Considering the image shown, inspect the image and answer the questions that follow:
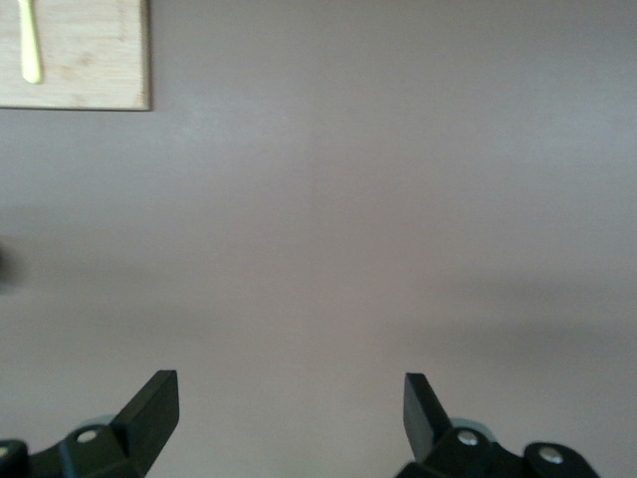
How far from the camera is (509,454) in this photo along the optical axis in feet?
0.345

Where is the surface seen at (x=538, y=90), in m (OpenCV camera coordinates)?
(0.275, -0.190, 0.482)

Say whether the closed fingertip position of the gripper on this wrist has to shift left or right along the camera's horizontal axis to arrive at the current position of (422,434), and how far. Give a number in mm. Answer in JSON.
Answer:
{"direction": "right", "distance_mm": 43}

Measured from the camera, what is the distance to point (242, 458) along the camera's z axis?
61.3cm

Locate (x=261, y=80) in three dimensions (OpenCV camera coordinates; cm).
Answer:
(-8.1, -21.7, 51.9)

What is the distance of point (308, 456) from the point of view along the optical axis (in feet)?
1.964

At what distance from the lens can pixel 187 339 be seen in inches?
23.26

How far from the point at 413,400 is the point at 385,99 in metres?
0.447

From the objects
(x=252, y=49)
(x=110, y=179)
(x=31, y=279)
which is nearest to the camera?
(x=252, y=49)

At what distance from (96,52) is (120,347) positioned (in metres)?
0.436

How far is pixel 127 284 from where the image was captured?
1.930 feet

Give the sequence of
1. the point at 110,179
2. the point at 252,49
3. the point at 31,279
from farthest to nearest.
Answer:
1. the point at 31,279
2. the point at 110,179
3. the point at 252,49

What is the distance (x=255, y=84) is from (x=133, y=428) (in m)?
0.488

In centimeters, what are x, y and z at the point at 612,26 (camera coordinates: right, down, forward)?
(35.2, -25.9, 46.2)

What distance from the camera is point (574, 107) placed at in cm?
48.1

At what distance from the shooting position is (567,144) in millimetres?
488

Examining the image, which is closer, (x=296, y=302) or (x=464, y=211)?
(x=464, y=211)

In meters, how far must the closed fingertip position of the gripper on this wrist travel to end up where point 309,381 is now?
0.443

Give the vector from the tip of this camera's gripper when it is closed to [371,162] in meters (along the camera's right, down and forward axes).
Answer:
(0.079, -0.165, 0.356)

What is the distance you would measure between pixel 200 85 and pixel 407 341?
462 mm

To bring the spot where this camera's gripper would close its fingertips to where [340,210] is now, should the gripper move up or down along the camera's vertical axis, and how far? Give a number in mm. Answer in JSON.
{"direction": "up", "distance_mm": 101}

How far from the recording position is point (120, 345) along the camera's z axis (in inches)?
23.85

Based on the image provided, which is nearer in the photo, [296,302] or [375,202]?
[375,202]

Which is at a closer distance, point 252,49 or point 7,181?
point 252,49

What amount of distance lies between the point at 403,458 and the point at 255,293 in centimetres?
33.6

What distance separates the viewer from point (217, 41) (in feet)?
1.698

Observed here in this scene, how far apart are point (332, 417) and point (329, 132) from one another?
1.377 ft
